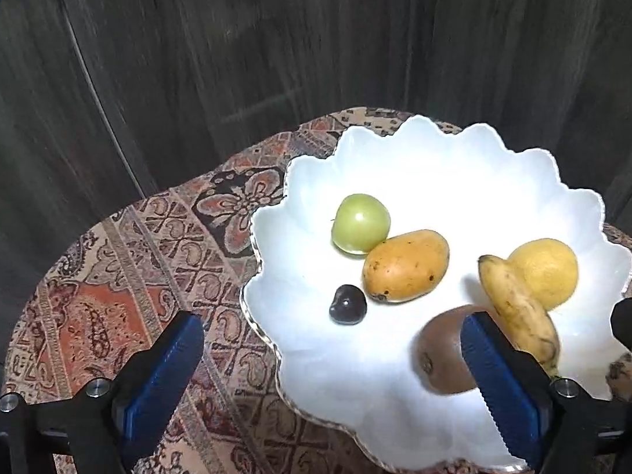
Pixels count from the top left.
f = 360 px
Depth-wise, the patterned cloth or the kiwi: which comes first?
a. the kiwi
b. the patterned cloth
a
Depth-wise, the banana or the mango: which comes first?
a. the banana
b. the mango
a
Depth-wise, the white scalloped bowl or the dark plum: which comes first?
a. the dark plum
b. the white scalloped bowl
a
